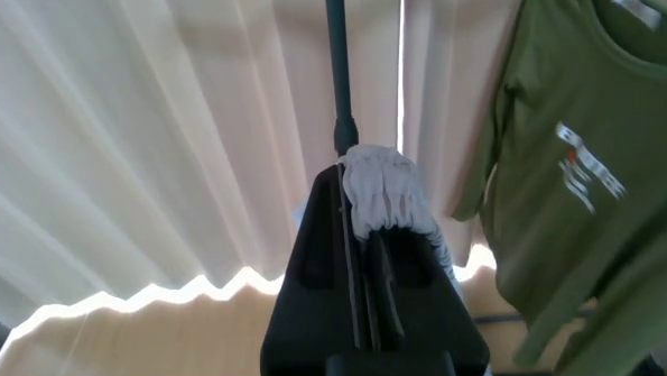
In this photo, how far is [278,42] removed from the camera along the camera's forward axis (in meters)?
0.579

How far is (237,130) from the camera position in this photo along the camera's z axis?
0.695m

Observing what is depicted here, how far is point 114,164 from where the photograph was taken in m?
0.731

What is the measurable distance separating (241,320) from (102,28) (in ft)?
3.019

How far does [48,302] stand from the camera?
1143 millimetres

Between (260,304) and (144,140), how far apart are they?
704 millimetres

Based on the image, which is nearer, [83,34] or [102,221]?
[83,34]

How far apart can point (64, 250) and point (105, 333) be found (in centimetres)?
40.2

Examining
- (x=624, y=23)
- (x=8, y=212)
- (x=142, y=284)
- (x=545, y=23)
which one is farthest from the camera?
(x=142, y=284)

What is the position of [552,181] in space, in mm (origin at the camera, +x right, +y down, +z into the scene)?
(319, -10, 535)

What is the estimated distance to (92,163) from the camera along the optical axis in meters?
0.724

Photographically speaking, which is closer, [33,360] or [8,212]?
[8,212]

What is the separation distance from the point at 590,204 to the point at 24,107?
897mm

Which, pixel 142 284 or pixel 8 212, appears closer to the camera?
pixel 8 212

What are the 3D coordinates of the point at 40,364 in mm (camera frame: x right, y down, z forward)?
(-947, 571, 1134)

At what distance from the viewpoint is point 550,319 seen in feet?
1.727

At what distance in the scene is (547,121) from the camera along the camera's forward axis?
21.16 inches

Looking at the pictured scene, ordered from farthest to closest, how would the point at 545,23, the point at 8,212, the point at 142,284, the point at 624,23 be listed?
the point at 142,284 → the point at 8,212 → the point at 545,23 → the point at 624,23

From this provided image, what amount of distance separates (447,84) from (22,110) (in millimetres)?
760

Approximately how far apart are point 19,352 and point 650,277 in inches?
64.81

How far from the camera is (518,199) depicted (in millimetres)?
651

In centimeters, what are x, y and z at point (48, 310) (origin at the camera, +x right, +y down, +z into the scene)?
(-97.1, 41.7, 119.9)

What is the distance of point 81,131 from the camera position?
0.669 metres
